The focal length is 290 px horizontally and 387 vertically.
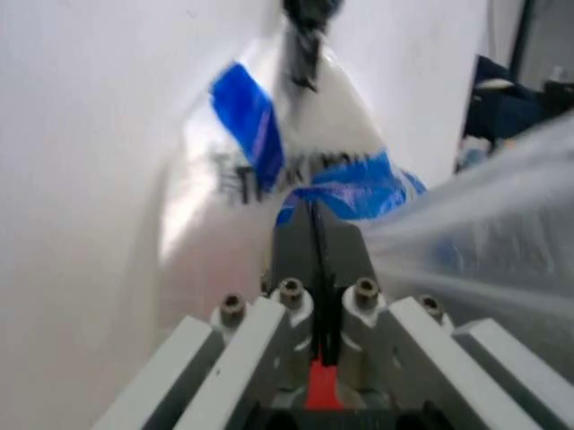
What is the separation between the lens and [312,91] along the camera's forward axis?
0.358 meters

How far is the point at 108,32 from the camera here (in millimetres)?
241

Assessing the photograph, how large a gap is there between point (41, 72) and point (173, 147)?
107 mm

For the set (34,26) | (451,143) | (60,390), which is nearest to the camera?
(34,26)

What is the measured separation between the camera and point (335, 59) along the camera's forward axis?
0.394 metres

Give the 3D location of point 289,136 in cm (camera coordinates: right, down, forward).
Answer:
(0.4, -7.3, 34.9)

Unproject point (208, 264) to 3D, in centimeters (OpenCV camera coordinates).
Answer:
(-7.6, 3.5, 28.4)

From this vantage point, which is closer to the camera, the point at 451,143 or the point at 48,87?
the point at 48,87

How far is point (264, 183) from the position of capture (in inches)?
12.23

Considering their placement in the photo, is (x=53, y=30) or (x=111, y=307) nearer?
(x=53, y=30)

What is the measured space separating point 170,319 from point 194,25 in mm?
212

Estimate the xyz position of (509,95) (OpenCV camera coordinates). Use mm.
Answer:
(740, -303, 955)

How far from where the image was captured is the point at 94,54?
23.8cm

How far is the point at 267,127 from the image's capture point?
307 mm

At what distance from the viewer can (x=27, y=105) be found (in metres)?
0.221

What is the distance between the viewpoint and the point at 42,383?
0.265 m

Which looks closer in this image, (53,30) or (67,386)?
(53,30)

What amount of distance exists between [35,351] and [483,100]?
1.206m

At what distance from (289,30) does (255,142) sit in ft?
0.352

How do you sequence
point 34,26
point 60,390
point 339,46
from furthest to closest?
1. point 339,46
2. point 60,390
3. point 34,26

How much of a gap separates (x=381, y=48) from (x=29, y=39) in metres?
0.422

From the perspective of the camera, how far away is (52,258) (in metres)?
0.250

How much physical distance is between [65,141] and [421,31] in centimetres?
53.0
